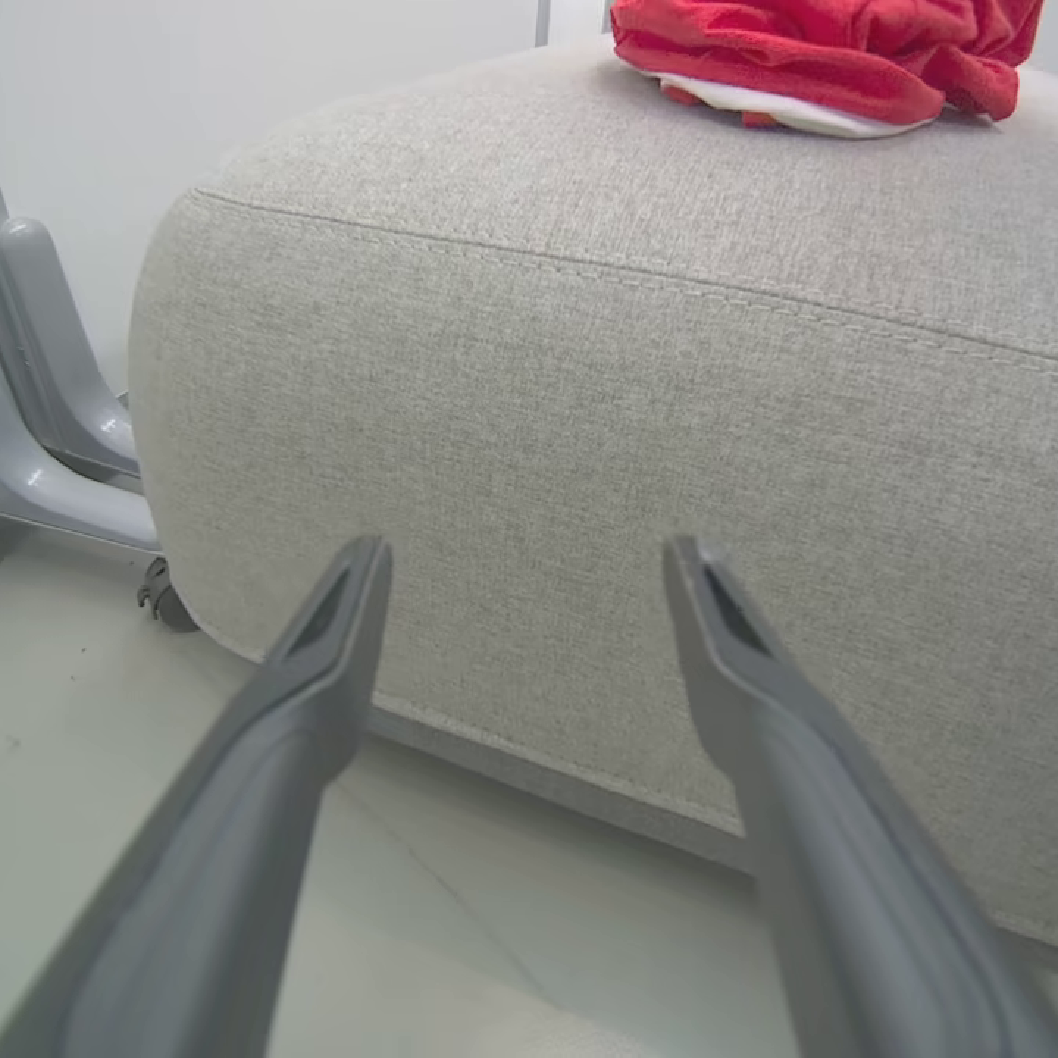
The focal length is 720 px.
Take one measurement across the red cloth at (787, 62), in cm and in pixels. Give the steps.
True span ~ 17.1 cm
Edges: (628, 62), (1020, 62)
Apparent span = 1020 - 628 = 392 px
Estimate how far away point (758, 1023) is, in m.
0.355
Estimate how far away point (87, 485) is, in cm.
53.4
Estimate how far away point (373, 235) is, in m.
0.252
